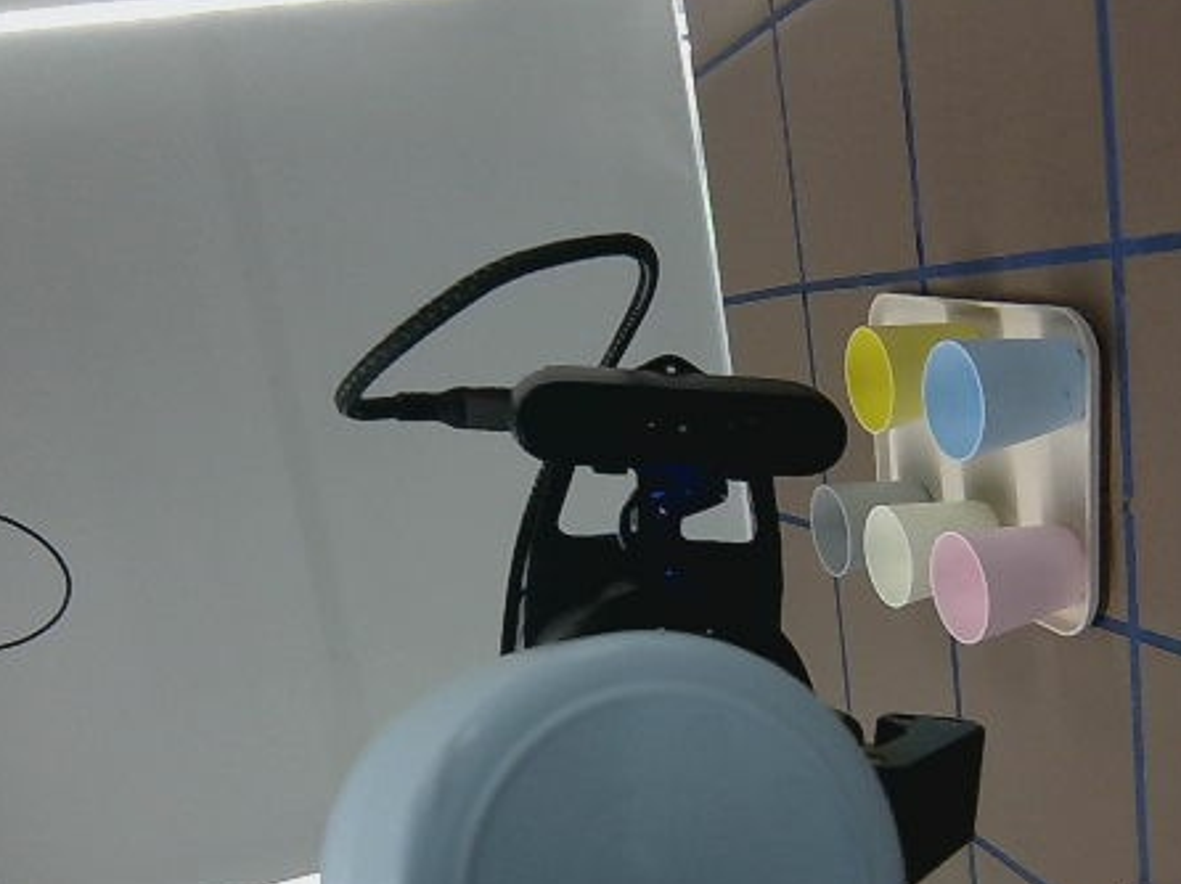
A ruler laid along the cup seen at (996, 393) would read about 10.0 cm.
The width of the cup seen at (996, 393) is 6.5 cm.
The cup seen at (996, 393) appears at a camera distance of 74.4 cm.
